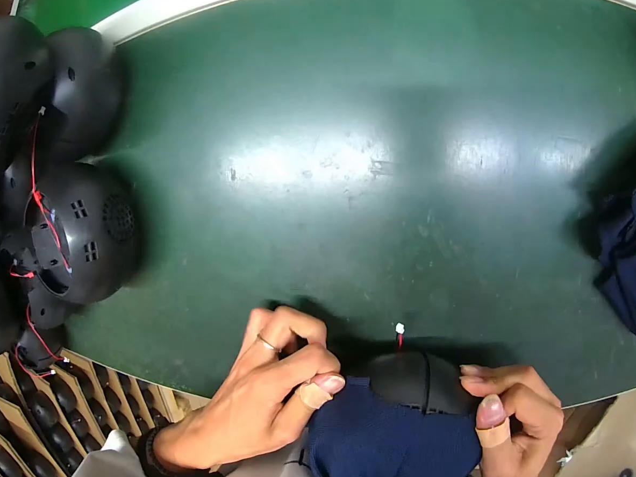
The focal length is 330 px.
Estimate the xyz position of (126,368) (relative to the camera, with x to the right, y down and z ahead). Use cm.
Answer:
(-25.7, 17.8, 36.5)

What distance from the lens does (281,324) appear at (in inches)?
9.21

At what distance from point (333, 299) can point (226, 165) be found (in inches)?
5.37

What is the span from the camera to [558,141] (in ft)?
0.619

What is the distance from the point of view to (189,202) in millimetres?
269

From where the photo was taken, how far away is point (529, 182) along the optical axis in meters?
0.201

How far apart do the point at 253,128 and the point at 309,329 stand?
158mm

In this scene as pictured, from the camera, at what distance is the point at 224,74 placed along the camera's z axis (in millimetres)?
230

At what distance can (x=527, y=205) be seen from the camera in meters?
0.206

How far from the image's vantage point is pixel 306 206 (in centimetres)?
24.6

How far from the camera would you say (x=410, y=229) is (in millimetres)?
232

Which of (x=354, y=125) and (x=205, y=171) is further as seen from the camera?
(x=205, y=171)

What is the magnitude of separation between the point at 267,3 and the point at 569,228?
0.295 meters

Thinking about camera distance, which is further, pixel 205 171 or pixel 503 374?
pixel 205 171

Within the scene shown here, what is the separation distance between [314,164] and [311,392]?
0.165 m

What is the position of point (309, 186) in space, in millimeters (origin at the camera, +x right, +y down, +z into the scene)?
(-7, -38, 243)

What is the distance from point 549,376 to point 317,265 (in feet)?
0.801

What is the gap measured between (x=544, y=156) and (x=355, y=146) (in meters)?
0.143

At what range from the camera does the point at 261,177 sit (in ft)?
0.815

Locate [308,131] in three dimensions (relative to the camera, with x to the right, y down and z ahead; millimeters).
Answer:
(-8, -77, 232)
